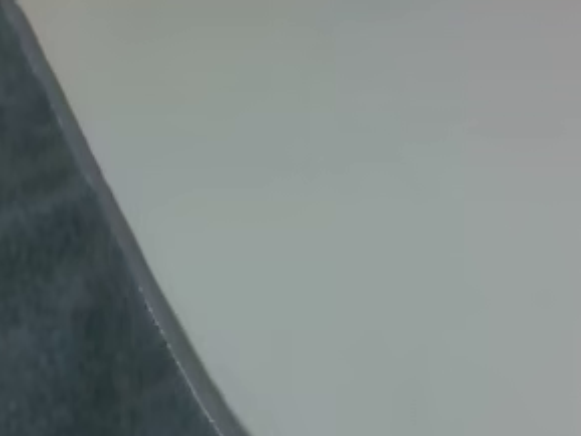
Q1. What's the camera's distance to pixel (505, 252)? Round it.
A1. about 0.49 metres

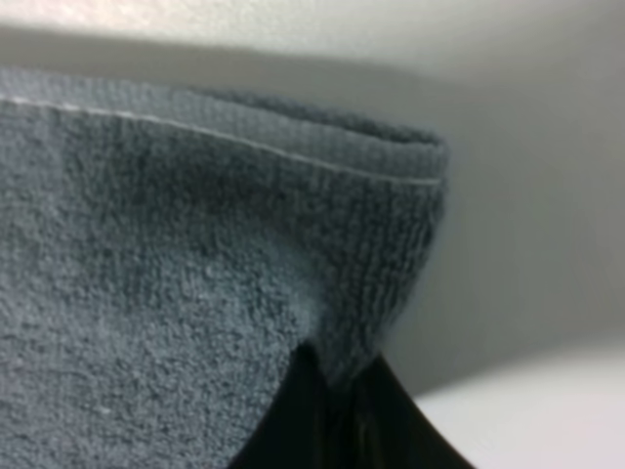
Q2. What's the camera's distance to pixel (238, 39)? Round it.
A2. about 0.09 metres

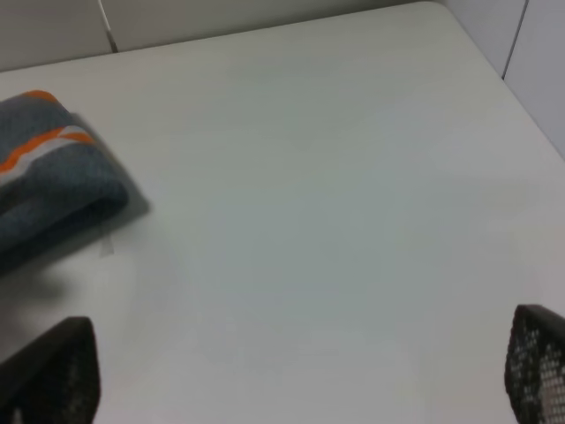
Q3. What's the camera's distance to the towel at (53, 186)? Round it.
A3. about 0.46 metres

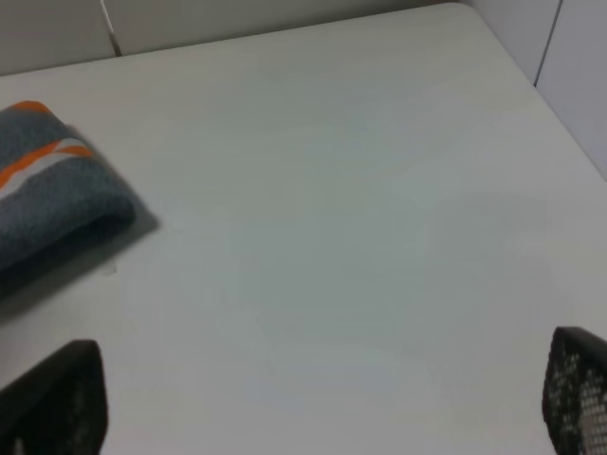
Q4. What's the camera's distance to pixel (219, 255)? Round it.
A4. about 0.47 metres

